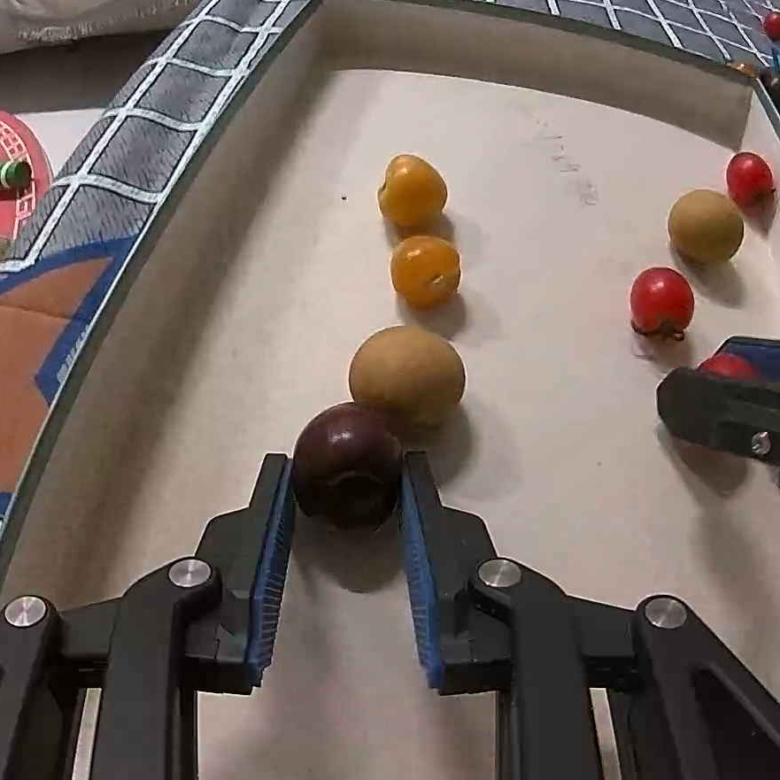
The dark plum has a width of 2.3cm.
A straight line from the white tray @ (518, 149) to the tan fruit @ (407, 377) would be 12.0cm long.
By my estimate, the tan fruit is 12.2cm from the camera.
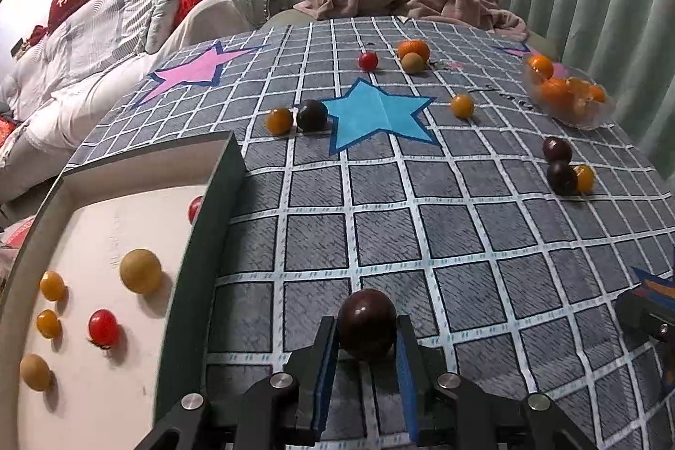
The dark purple plum has a width of 2.3cm.
A straight line from the dark purple plum @ (367, 322) to the dark-walled box @ (204, 252) would be 9.1cm long.
By my estimate, the dark-walled box is 13.6cm from the camera.
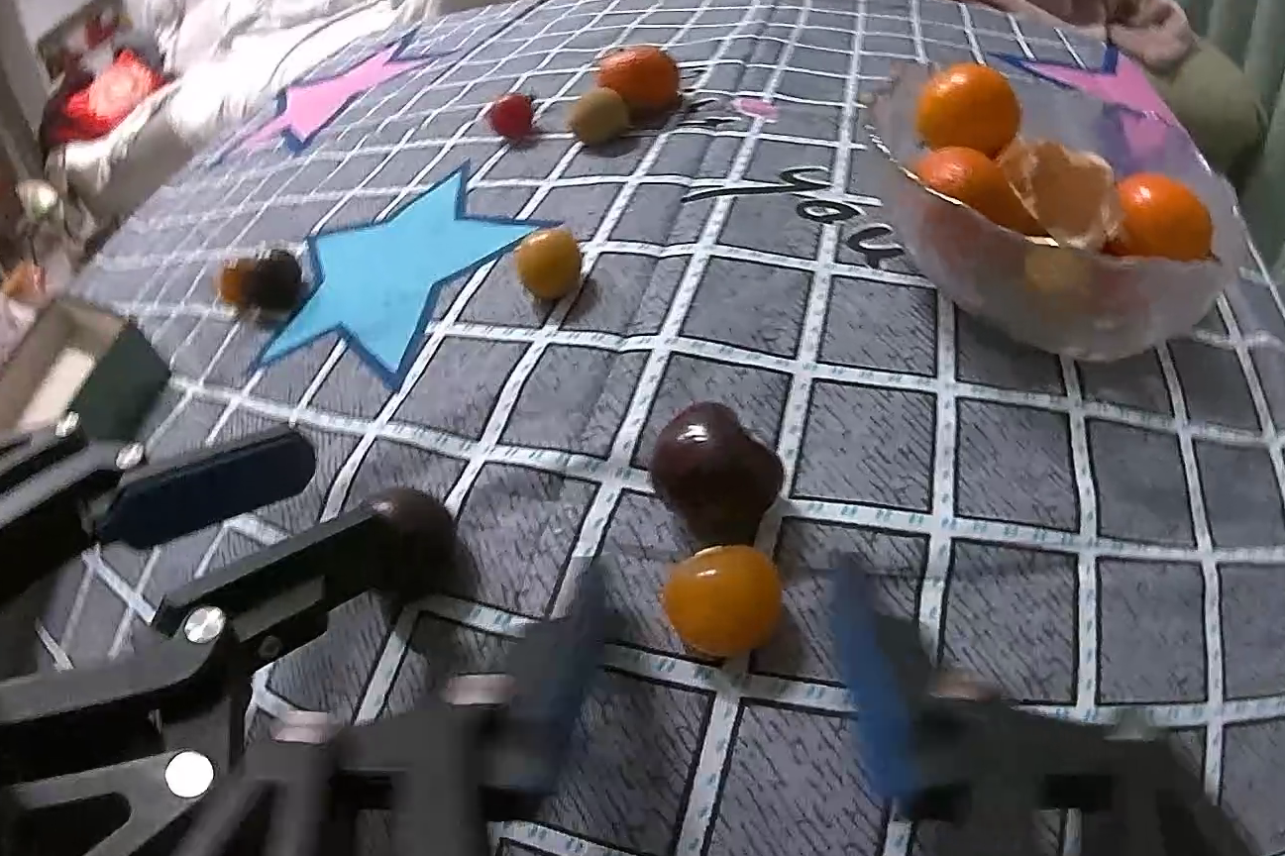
The small orange fruit has a width of 2.3cm.
By my estimate, the small orange fruit is 11.0cm from the camera.
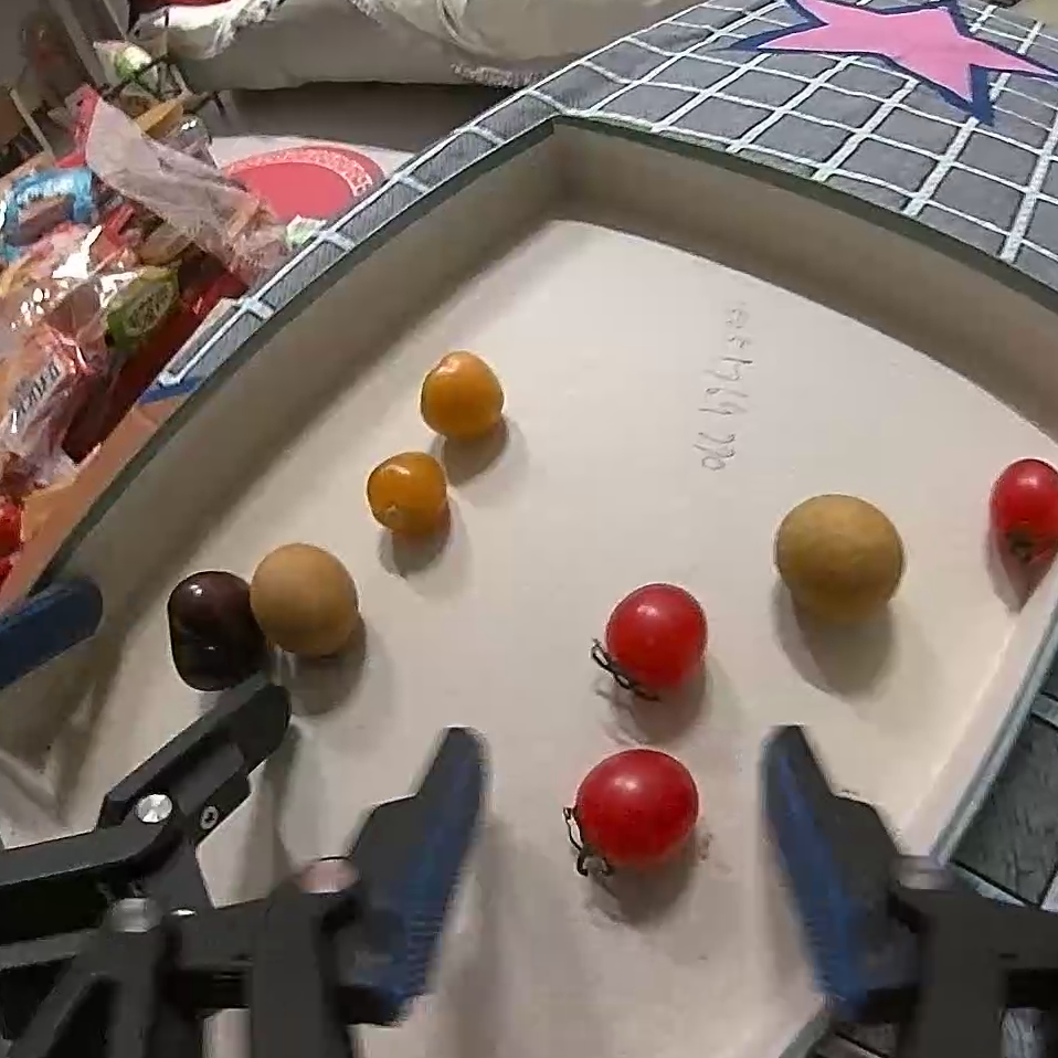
The red tomato has a width of 2.5cm.
By my estimate, the red tomato is 11.5cm from the camera.
